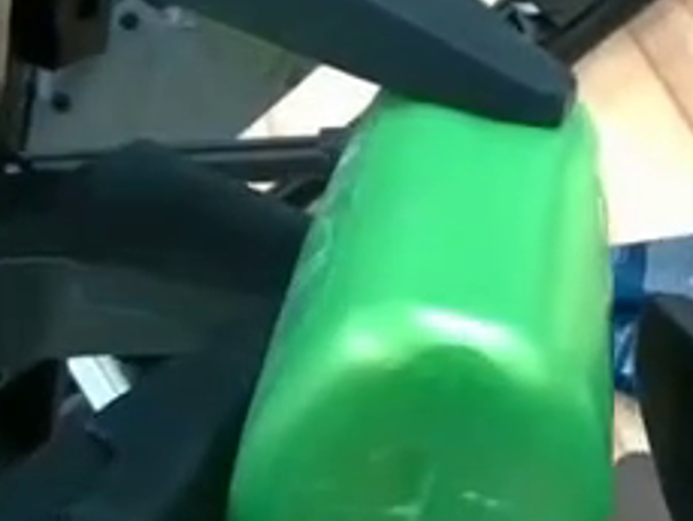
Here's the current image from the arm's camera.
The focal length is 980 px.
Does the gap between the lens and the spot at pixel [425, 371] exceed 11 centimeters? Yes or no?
no

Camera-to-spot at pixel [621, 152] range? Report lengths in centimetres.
51.2

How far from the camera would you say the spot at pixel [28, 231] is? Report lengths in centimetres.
13.4

